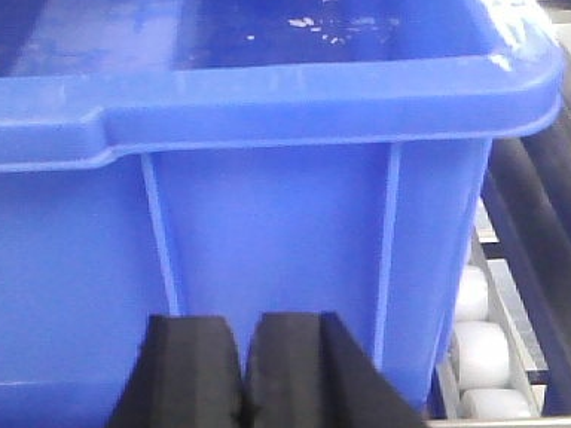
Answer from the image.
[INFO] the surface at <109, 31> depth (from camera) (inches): 22
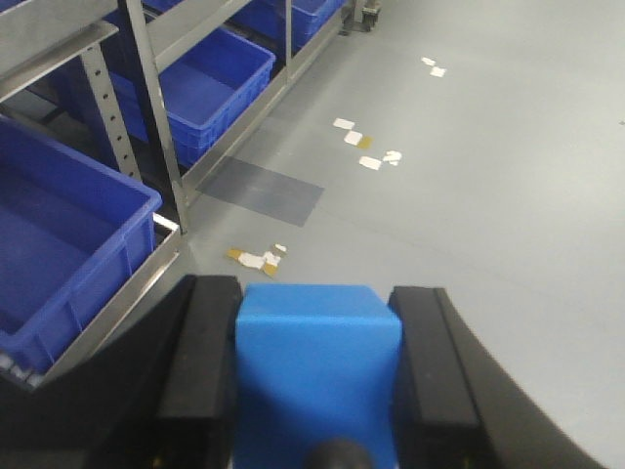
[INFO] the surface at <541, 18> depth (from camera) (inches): 87
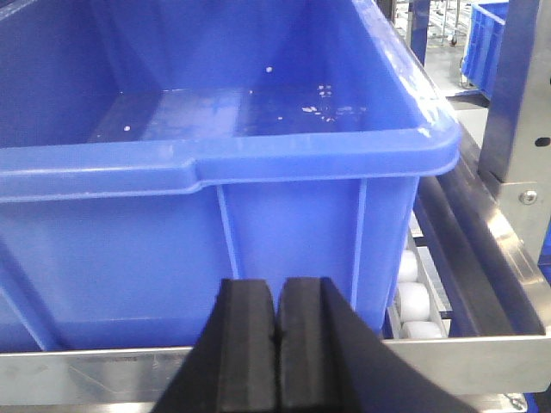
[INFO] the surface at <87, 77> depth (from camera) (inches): 22
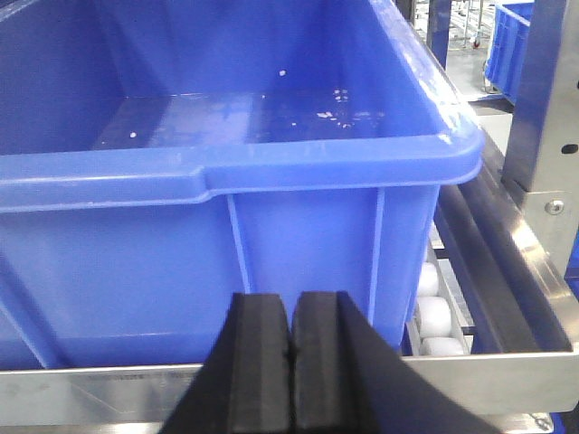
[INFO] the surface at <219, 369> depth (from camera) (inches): 3
